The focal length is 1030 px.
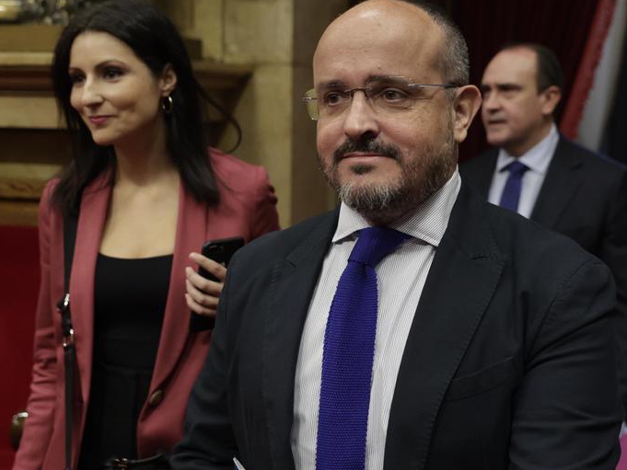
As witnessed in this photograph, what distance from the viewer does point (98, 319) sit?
2.24m

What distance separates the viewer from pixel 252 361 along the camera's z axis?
1.56 metres

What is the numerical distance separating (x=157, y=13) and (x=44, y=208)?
518mm

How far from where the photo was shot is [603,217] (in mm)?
3153

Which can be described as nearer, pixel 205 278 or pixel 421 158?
pixel 421 158

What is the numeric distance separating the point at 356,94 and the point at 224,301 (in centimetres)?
44

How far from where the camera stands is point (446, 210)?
1534 millimetres

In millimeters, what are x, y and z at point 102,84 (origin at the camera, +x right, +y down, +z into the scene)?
(-466, -334, 2307)

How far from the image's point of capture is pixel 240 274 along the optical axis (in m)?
1.68

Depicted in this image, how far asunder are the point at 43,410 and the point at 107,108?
68 cm

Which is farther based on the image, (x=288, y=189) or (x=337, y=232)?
(x=288, y=189)

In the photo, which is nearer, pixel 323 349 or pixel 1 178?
pixel 323 349

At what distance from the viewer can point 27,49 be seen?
3655mm

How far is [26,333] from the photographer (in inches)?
132

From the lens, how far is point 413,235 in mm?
1518

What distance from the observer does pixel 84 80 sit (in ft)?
7.76

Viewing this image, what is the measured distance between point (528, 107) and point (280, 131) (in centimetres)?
95

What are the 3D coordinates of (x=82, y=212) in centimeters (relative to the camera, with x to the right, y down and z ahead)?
(-51, -5, 232)

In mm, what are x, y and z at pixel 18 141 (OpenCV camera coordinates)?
(-1108, -353, 3933)

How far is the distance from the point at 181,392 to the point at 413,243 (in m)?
0.84

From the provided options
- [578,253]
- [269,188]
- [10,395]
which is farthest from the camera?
[10,395]

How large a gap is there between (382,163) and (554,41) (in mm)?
3531

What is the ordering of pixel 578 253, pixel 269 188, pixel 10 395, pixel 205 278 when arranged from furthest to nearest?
pixel 10 395 → pixel 269 188 → pixel 205 278 → pixel 578 253
